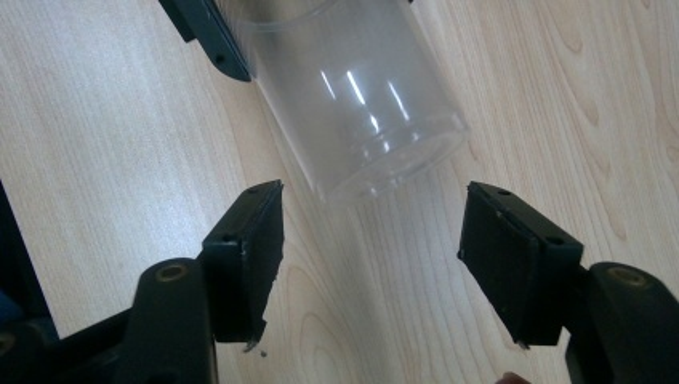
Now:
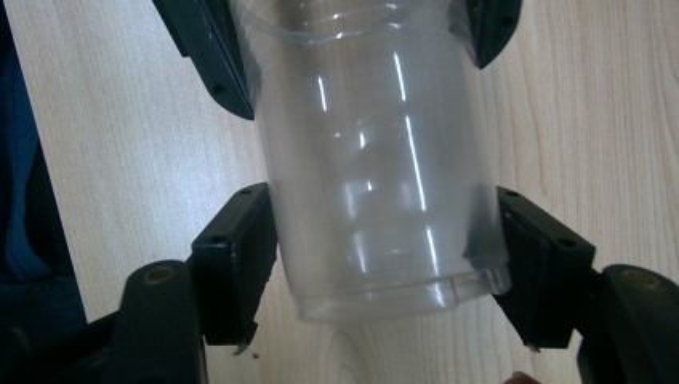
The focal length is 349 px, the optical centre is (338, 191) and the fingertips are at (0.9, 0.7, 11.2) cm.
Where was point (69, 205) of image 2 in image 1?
[31, 228]
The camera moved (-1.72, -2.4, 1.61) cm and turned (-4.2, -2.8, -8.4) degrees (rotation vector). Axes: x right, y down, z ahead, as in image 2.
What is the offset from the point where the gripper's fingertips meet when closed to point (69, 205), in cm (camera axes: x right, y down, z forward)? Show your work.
Match in image 1: (31, 228)
Lens distortion: small
With the camera's turn undone = (31, 228) rotated by (4.2, 2.8, 8.4) degrees = (60, 159)
Parallax in y = 159 - 205 = -46 px
Pixels from centre = 159 - 191 = -32 px
Depth = (focal length * move down - pixels from centre * move ahead) / parallax = (349 * (-2.4) - (-32) * 1.61) / (-46) = (-837.6 - (-51.52)) / (-46) = -786.08 / (-46) = 17.1 cm
Right of the camera = (x - centre x) * depth / focal length = (69 - 338) * 17.1 / 349 = -13.2 cm
Down from the camera = (y - centre y) * depth / focal length = (205 - 191) * 17.1 / 349 = 0.7 cm
From the fingertips = (right, down, depth) - fingertips = (-13.2, 0.7, 17.1) - (0.9, 0.7, 11.2) = (-14.1, 0.0, 5.9) cm
Between the fingers? no
